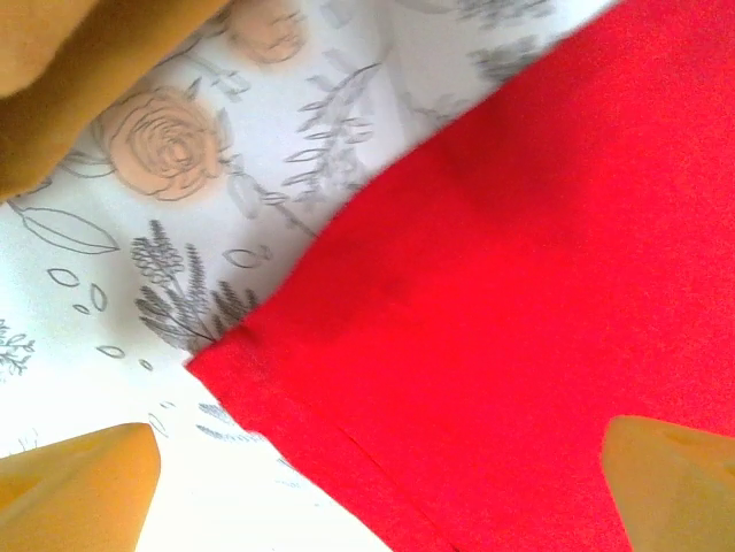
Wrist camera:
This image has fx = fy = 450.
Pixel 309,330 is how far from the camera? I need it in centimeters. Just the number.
13
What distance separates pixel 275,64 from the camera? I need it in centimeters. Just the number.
12
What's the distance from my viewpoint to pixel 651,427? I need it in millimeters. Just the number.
83
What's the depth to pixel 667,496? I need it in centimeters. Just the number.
7
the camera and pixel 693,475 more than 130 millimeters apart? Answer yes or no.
no
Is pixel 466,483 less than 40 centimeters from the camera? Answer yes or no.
yes
